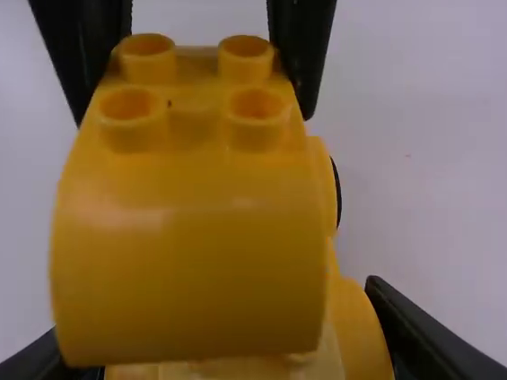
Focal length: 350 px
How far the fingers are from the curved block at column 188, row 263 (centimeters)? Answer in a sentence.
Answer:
The separation between the fingertips and the curved block at column 188, row 263 measures 5.7 centimeters.
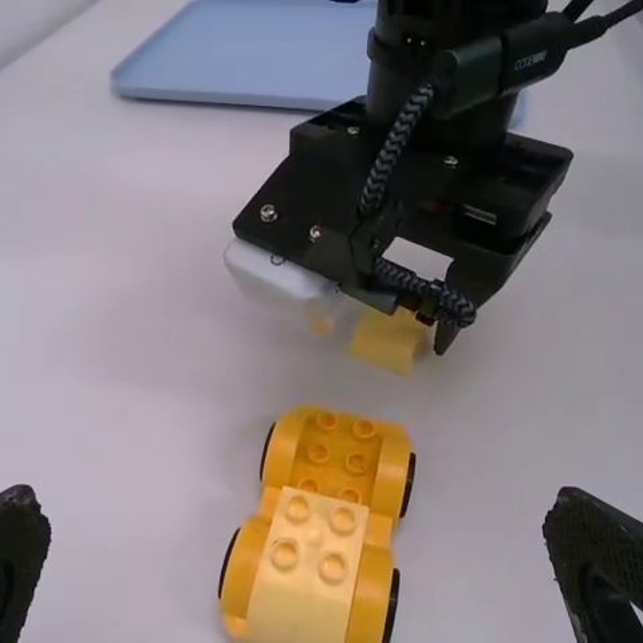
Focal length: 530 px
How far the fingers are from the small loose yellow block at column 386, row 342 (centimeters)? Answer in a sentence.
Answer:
The separation between the fingertips and the small loose yellow block at column 386, row 342 measures 17.5 centimeters.
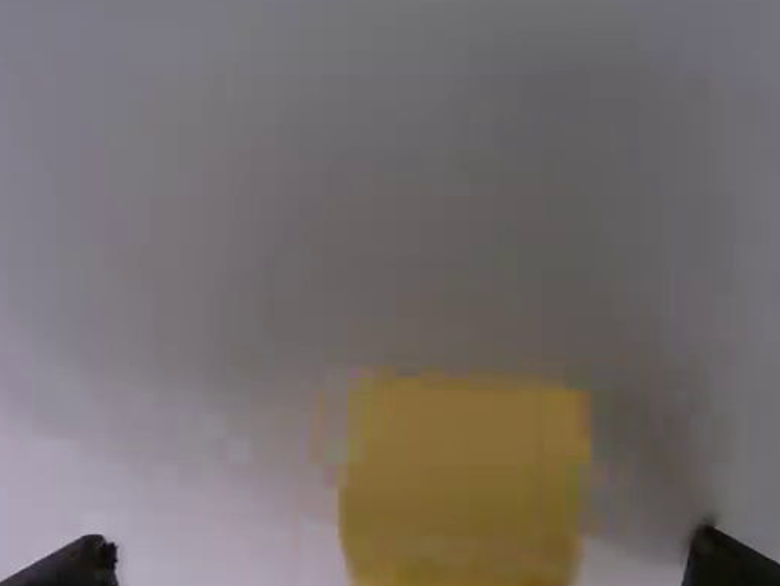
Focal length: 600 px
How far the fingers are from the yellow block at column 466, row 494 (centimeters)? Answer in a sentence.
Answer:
The separation between the fingertips and the yellow block at column 466, row 494 measures 2.4 centimeters.
